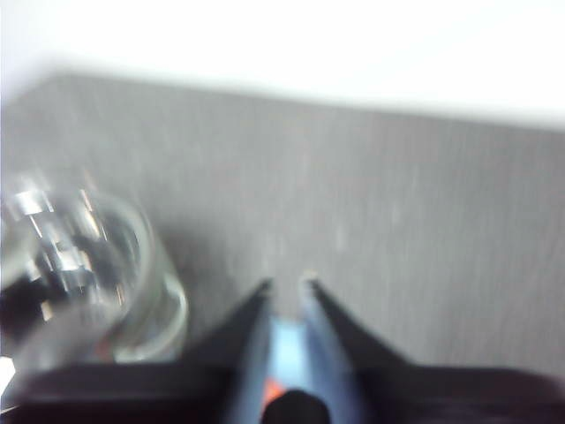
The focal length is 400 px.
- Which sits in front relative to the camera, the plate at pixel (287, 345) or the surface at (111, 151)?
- The plate at pixel (287, 345).
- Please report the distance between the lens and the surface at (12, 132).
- 757 mm.
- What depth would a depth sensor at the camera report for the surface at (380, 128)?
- 689 mm.
